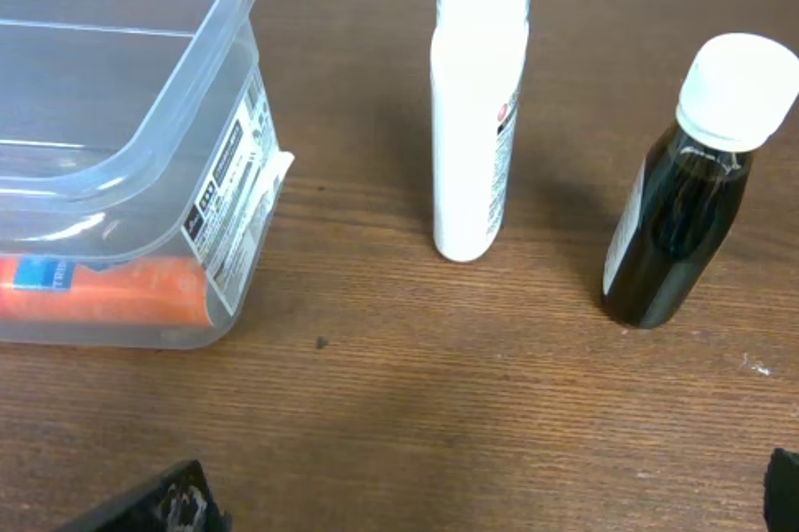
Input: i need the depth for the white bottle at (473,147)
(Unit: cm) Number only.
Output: 19.2
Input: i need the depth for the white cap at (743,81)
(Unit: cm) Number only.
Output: 14.9
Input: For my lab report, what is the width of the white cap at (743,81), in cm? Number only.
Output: 3.0
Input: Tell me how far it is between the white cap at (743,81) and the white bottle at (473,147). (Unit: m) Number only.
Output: 0.087
